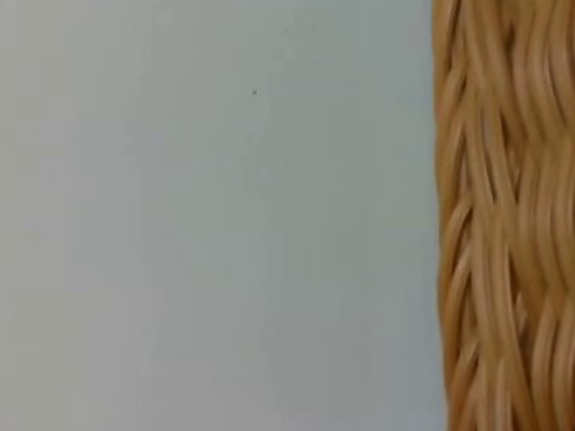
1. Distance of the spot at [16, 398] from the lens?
23.7cm.
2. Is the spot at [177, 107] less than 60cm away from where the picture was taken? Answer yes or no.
Yes.
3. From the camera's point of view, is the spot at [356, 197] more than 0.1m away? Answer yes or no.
Yes.
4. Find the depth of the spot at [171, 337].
25.7cm.
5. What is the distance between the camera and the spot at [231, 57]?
27.7cm.
